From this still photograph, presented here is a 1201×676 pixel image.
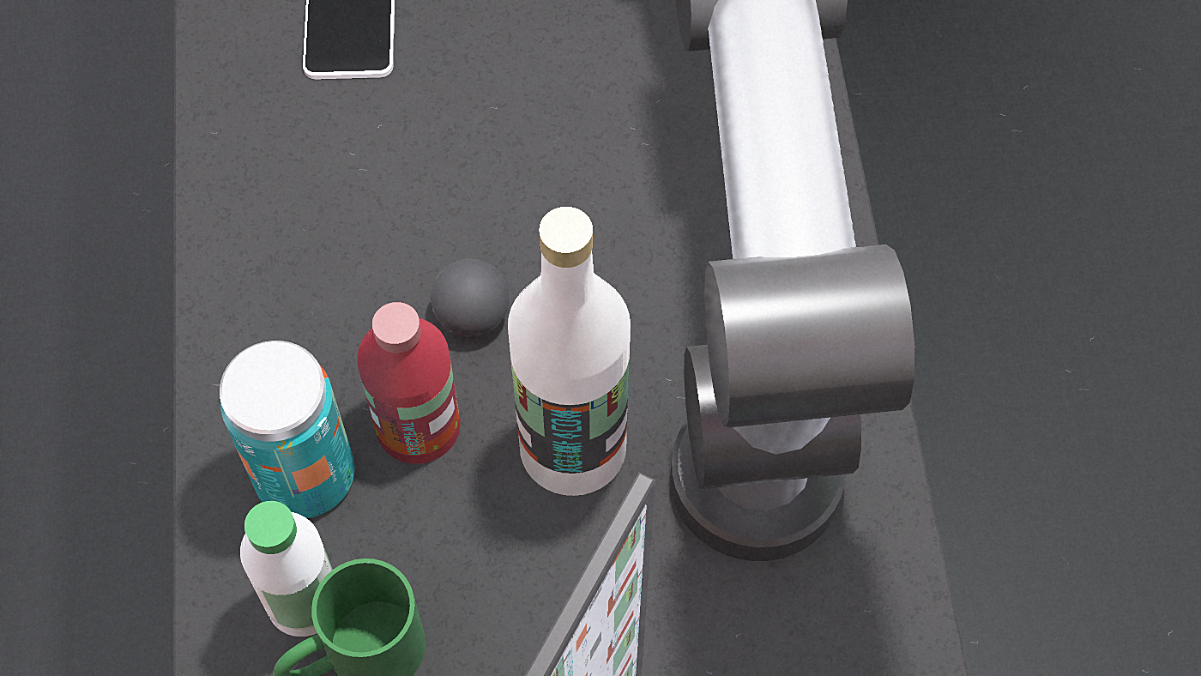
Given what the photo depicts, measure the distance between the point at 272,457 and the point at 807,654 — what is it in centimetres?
37.9

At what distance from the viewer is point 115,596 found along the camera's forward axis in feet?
6.226

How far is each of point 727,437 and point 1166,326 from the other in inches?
43.73

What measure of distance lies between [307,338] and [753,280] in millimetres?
466

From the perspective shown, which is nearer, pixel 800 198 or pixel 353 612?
pixel 800 198

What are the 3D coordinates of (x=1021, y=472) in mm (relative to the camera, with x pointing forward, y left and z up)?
(1964, -465, -148)

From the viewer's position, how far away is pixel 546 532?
1.235 metres

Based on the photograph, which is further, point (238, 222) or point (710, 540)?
point (238, 222)

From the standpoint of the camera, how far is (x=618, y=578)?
77.2cm

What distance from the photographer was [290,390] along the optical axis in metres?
1.124

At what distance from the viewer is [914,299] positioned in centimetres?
206.3

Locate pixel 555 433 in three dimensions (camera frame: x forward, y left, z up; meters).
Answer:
(1.156, 0.029, -0.062)

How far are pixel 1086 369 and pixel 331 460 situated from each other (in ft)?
3.659

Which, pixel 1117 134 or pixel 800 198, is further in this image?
pixel 1117 134

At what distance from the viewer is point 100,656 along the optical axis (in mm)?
1868

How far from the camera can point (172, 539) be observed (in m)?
1.928

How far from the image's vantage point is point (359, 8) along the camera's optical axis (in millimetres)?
1432

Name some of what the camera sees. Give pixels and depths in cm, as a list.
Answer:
- bottle [409,385]: 115.7 cm
- jar [287,427]: 111.3 cm
